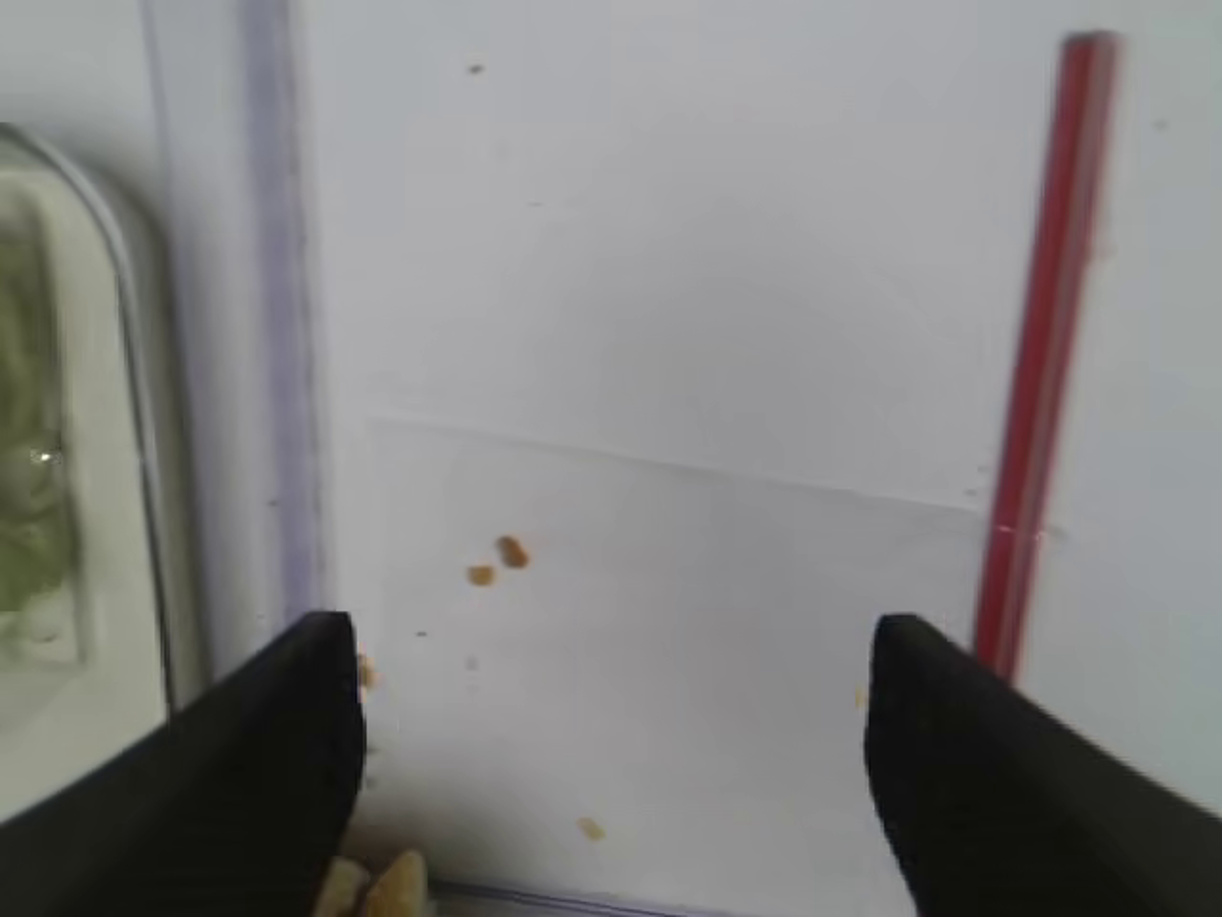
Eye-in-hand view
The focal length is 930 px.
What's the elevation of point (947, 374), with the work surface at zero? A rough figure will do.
Its height is 0 in.

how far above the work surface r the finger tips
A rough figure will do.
The tips are 4 in up.

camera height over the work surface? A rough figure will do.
It's 8 in up.

